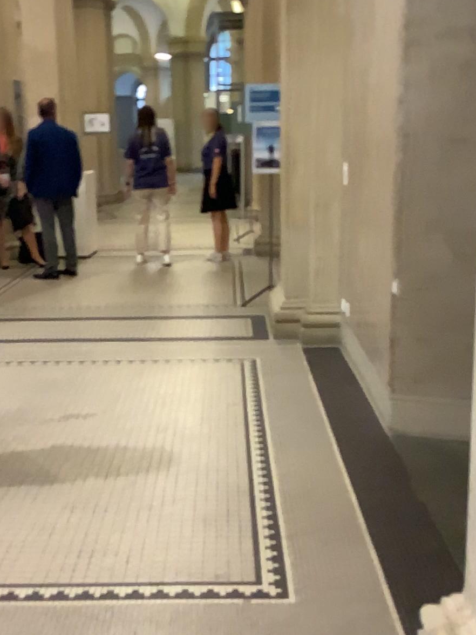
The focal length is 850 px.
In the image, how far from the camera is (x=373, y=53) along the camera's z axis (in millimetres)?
3830

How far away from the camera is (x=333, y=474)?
362cm

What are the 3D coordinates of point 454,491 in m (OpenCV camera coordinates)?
(0.87, 0.70, 3.50)

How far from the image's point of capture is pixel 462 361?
4034 millimetres

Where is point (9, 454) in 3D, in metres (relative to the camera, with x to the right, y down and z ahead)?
(-1.04, 0.63, 3.88)

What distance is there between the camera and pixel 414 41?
3.68 m

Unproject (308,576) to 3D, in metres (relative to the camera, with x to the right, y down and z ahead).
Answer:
(0.23, 0.84, 2.81)

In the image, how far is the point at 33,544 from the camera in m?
3.05

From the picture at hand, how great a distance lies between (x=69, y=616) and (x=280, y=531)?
0.86 m

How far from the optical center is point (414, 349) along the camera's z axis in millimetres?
4002

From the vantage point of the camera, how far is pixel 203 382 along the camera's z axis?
16.1ft

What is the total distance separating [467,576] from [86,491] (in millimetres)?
1915

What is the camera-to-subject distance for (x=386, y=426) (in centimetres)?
412

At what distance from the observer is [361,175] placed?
404 centimetres
